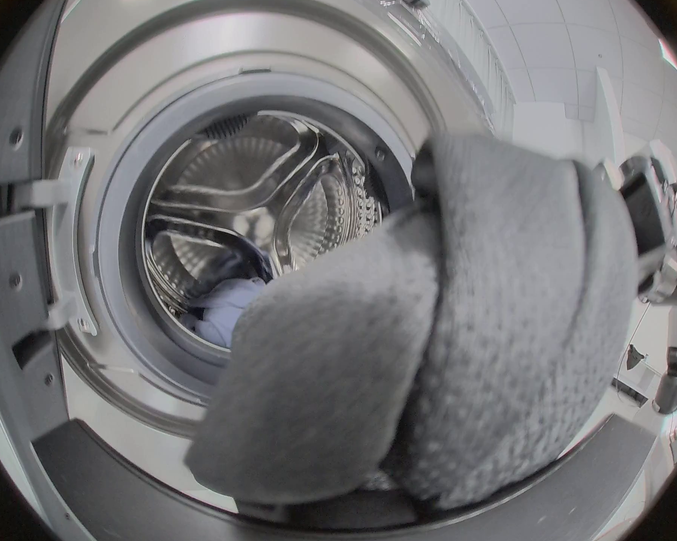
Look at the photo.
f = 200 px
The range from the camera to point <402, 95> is 14.8 centimetres.
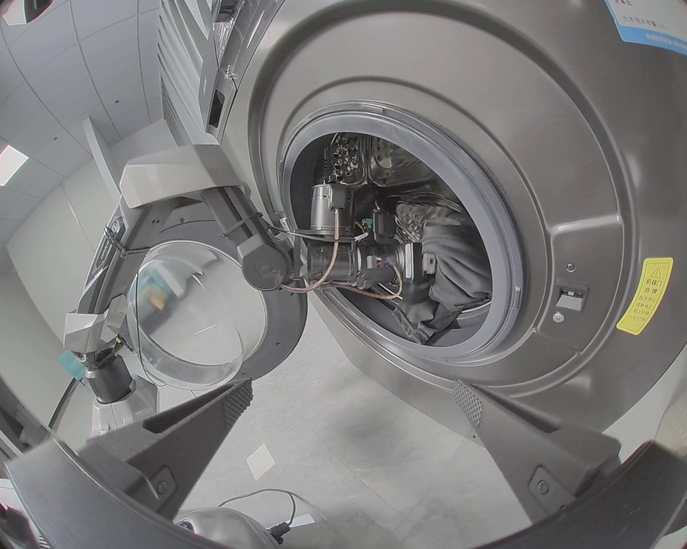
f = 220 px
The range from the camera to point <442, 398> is 32.5 centimetres.
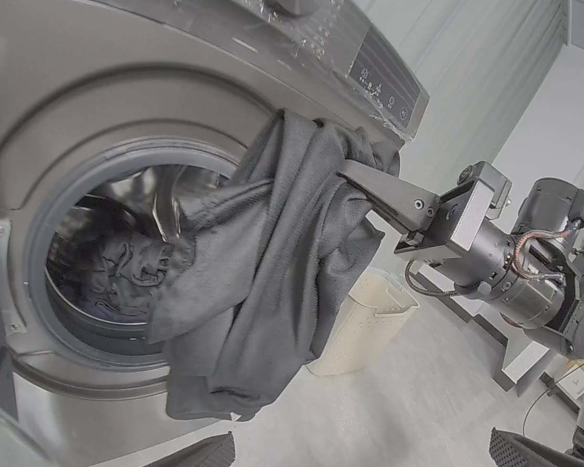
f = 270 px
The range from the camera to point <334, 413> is 75.2 centimetres.
